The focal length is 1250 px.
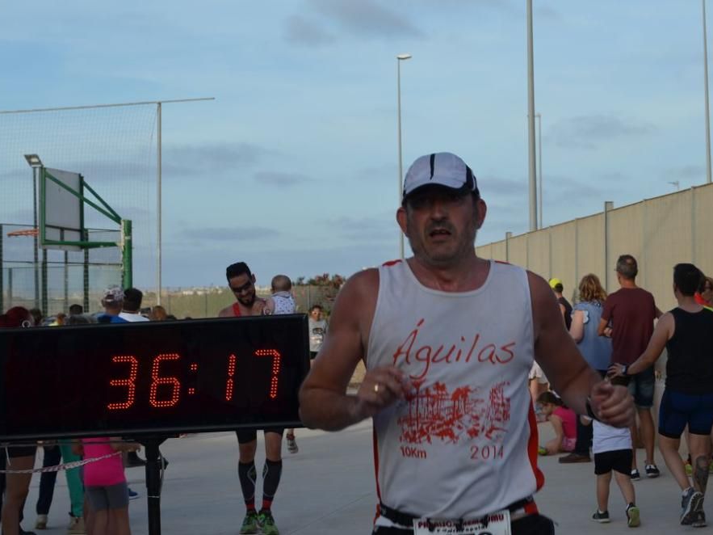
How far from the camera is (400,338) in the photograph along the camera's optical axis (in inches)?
148

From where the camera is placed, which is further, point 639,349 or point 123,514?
point 639,349

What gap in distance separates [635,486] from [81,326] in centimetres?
686

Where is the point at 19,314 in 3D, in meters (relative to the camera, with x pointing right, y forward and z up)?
(-2.39, 8.89, -0.34)

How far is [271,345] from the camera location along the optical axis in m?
6.40

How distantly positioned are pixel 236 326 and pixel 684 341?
4814 millimetres

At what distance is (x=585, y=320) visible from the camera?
41.3 feet

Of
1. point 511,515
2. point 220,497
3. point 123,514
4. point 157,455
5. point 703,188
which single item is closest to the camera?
point 511,515

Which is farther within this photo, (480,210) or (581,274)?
(581,274)

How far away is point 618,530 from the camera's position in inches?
372

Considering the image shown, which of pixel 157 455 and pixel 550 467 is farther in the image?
pixel 550 467

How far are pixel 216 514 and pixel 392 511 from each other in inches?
281

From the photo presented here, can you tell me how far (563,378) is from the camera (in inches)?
162

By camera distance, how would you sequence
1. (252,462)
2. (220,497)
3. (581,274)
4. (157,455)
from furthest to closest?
(581,274) > (220,497) > (252,462) > (157,455)

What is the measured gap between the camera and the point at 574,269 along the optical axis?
843 inches

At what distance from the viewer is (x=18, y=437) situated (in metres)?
6.42

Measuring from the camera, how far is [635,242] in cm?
1749

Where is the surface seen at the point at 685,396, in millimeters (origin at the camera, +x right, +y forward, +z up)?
(2611, 9941, -1023)

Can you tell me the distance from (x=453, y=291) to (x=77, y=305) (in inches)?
557

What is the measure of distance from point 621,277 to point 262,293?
2882 centimetres

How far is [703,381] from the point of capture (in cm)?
993

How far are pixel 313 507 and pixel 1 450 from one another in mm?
2878

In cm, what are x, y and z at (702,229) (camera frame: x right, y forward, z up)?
(397, 1437, 43)
